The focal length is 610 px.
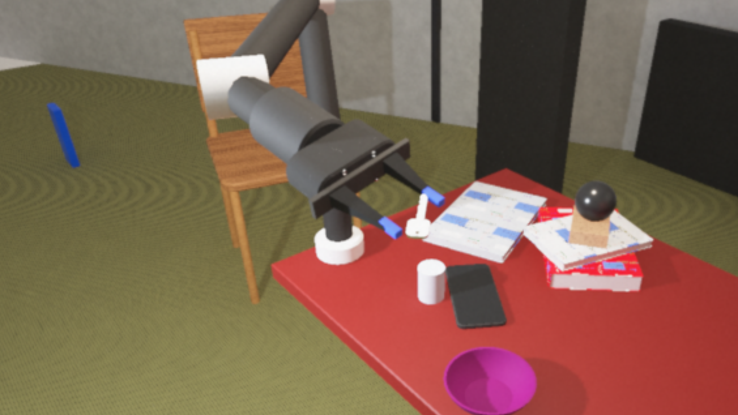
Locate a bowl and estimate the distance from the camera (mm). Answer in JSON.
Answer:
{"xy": [490, 381], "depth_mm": 762}

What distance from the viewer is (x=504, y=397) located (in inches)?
29.01

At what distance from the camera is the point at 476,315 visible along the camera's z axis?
871 mm

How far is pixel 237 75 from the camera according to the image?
0.645 m

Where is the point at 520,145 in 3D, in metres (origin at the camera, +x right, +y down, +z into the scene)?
(0.623, -0.255, 2.469)

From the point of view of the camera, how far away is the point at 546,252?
0.956 meters

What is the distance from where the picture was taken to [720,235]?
2.328 metres

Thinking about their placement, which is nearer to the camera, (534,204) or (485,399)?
(485,399)

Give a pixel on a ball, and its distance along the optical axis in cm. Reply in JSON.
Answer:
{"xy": [596, 201], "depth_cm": 92.1}

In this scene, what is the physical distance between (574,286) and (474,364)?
248 mm

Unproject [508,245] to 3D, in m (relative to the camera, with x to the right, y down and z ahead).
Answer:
(0.236, 0.065, 1.012)

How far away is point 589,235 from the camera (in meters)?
0.935

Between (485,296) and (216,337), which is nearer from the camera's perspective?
(485,296)

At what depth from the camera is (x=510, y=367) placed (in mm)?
762

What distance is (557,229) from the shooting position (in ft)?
3.270

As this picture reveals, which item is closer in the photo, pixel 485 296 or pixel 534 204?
pixel 485 296

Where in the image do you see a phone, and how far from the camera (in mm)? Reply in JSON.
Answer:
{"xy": [474, 296], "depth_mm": 908}

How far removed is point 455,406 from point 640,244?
1.440 ft

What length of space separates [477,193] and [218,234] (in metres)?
1.598

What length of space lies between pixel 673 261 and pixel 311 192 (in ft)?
2.325
